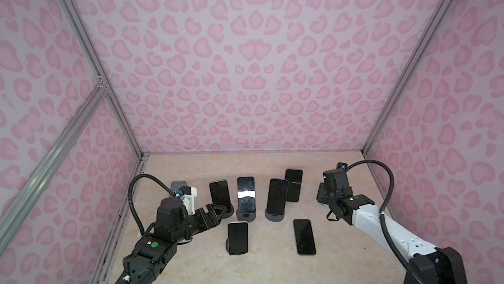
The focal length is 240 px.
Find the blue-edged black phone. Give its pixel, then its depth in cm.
(278, 190), 92.0 cm
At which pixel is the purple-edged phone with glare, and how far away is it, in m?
(246, 193), 0.941 m
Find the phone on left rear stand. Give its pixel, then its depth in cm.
(220, 191), 91.3 cm
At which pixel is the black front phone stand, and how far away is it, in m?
(230, 254), 0.861 m
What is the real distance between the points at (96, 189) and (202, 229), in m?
0.524
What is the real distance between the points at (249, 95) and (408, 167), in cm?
72.8
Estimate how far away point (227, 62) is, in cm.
92.4
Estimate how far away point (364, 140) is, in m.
1.222
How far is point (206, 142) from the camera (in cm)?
121.1
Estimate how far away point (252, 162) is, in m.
1.193
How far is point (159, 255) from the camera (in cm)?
53.6
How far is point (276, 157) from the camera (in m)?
1.220
